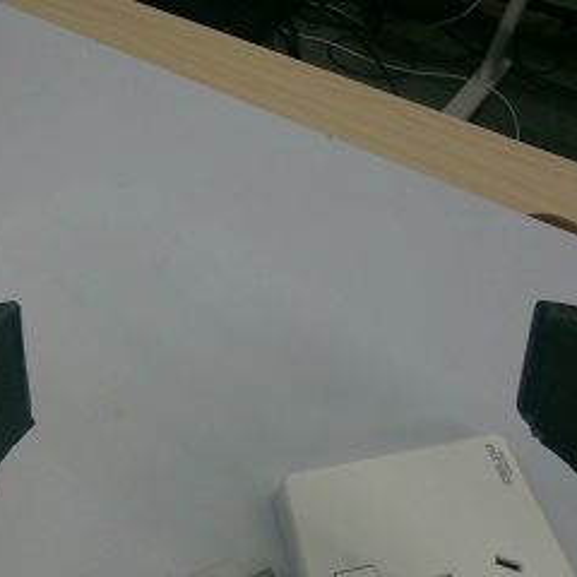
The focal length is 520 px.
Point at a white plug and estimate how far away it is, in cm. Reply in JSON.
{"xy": [419, 513], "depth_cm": 17.6}
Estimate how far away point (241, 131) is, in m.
0.337
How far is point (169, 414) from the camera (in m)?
0.223
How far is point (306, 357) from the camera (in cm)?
24.0
